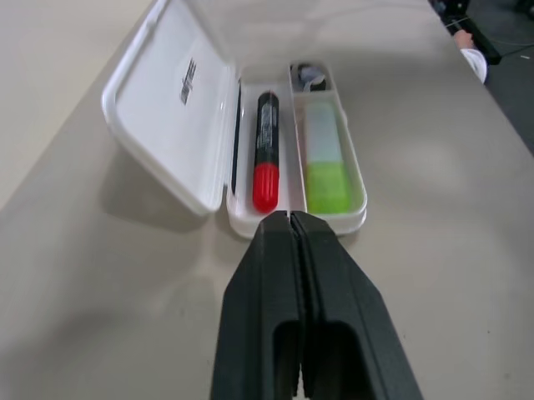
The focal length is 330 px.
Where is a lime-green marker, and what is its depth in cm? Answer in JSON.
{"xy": [323, 159], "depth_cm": 21.4}
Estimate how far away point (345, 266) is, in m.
0.07
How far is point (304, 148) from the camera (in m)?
0.24
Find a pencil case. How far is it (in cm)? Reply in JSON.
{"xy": [166, 117], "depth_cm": 17.3}
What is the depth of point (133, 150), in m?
0.14
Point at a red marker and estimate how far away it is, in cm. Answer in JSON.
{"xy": [267, 150], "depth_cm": 22.1}
